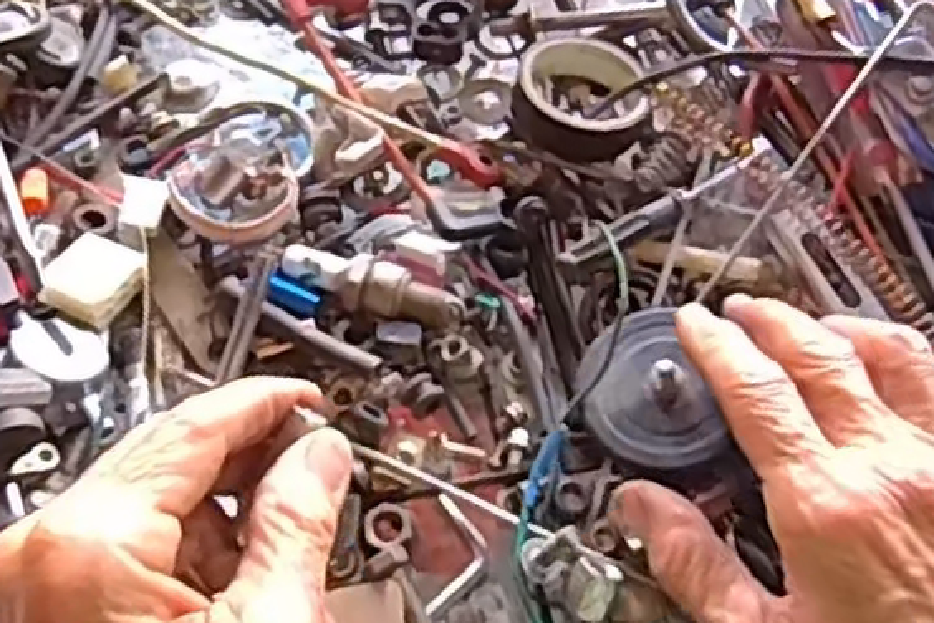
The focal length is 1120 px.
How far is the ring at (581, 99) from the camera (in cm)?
43.4
